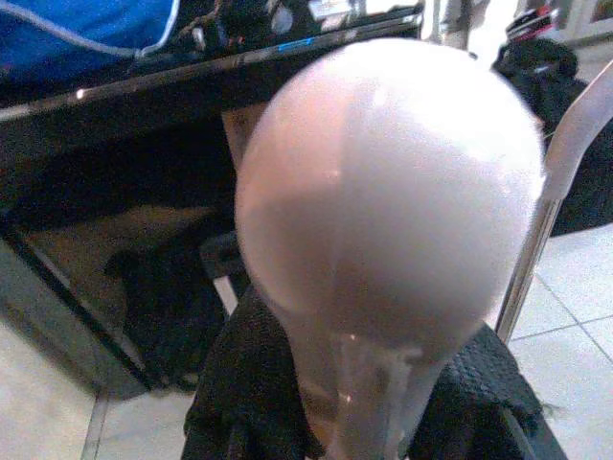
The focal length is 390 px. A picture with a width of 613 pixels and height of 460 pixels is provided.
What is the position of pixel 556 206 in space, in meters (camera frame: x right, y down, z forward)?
(0.181, -0.018, 0.284)

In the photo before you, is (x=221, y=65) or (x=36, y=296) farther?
(x=36, y=296)

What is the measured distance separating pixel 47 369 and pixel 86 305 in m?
0.168

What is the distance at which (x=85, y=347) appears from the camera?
79.6cm

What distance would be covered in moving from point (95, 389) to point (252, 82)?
0.835 meters

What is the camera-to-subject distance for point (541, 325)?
0.909 metres

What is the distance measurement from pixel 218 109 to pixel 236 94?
31 mm

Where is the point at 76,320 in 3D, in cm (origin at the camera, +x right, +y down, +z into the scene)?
(-43.6, 16.8, 74.4)

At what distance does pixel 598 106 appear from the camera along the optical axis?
0.236 meters

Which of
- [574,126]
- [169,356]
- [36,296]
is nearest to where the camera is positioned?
[574,126]

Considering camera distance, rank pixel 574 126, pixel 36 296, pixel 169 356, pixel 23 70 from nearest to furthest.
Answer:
pixel 574 126
pixel 23 70
pixel 36 296
pixel 169 356

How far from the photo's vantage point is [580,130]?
0.246 m

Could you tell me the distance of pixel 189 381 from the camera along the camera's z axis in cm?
91.1

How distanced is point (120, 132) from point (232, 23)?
0.216 metres

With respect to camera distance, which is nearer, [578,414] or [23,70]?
[23,70]

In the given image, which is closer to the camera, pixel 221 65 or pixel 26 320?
pixel 221 65

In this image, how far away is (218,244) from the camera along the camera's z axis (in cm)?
59.5

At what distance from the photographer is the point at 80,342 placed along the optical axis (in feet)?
2.575

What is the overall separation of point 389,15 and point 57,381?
3.026ft

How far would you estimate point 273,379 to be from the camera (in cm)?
6.0

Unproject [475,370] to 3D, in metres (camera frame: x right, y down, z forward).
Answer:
(0.027, 0.022, 0.061)

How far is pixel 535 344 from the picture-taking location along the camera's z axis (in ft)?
2.893

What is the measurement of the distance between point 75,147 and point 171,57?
170 millimetres
